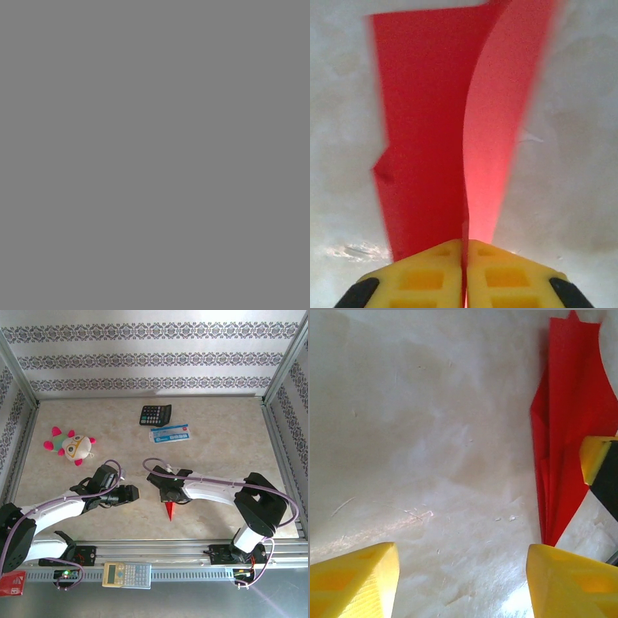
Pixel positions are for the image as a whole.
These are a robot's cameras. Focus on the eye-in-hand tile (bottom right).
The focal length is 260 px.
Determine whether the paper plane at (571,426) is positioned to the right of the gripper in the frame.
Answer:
Yes
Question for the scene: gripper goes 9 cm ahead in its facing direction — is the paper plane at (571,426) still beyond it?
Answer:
Yes
